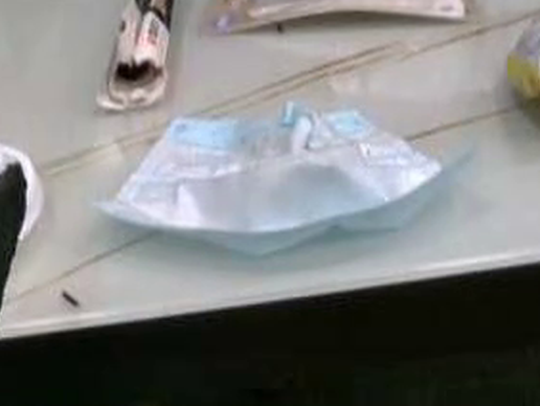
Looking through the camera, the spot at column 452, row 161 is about 295 millimetres away.
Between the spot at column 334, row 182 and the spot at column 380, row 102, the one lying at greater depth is the spot at column 380, row 102.
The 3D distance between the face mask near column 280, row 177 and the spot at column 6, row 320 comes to 117 millimetres.
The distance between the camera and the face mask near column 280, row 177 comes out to 262 millimetres.
